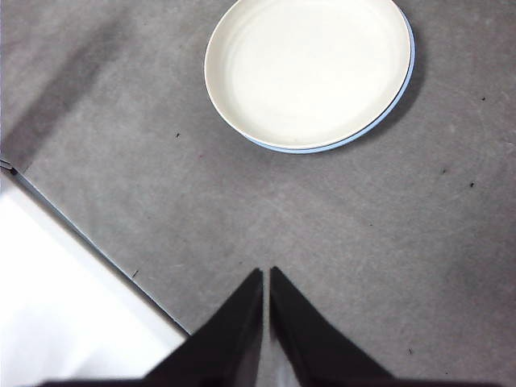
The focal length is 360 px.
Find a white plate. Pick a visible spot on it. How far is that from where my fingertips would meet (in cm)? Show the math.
Where the fingertips would meet: at (267, 279), depth ≈ 12.3 cm
White plate: at (301, 72), depth ≈ 38.6 cm
Forward = object depth - fingertip depth = 38.6 - 12.3 = 26.3 cm
Right of the fingertips ≈ 3.9 cm
Down from the fingertips ≈ -15.7 cm
Distance = sqrt(forward^2 + right^2 + down^2) = sqrt(26.3^2 + 3.9^2 + (-15.7)^2) = 30.9 cm
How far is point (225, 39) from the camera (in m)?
0.403
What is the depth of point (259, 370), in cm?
31.5
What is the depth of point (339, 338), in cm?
7.9
